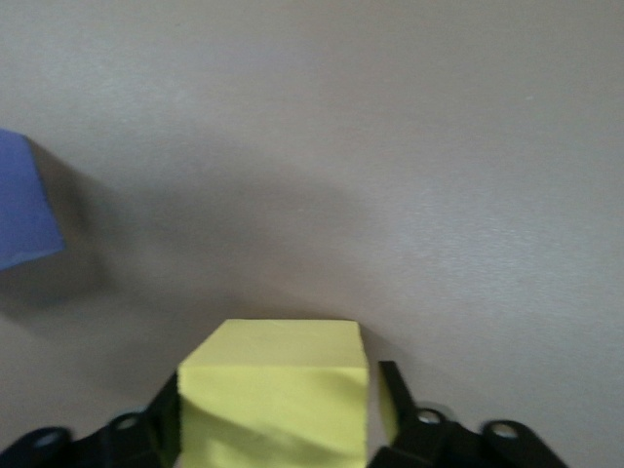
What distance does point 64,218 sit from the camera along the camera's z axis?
0.185 metres

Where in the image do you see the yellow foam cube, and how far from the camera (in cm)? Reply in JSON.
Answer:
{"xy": [275, 391], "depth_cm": 11.4}

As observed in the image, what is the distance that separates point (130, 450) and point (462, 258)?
5.81 inches

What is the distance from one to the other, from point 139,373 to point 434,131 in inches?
7.25

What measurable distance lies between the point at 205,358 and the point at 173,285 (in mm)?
67

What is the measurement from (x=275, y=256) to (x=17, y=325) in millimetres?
136

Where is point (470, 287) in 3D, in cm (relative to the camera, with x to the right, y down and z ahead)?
(7.3, 2.4, 17.6)

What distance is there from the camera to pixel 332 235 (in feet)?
0.584

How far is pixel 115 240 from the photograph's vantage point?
0.604 ft

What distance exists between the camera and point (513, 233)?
17.3 cm

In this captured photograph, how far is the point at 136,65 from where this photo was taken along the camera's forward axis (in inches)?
7.05

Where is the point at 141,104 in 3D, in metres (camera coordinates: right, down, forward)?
(-0.083, -0.063, 0.180)

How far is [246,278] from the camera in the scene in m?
0.181

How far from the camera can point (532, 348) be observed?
0.575 ft

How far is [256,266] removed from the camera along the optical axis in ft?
0.593
